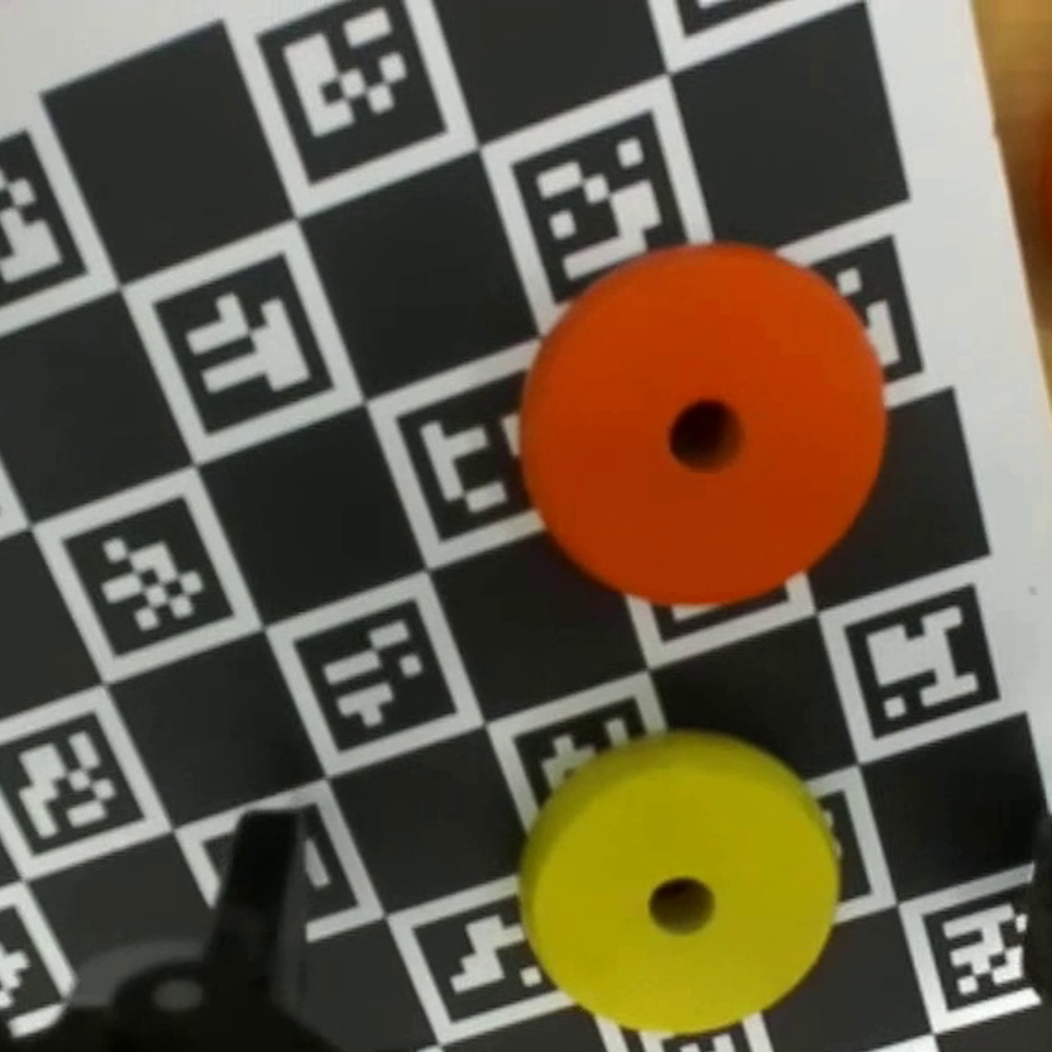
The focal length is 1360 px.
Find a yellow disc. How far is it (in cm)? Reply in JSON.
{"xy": [677, 875], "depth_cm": 15.6}
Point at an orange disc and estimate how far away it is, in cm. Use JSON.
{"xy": [701, 446], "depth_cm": 14.3}
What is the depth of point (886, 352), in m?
0.145
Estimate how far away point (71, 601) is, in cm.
15.5
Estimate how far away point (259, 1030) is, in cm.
11.0
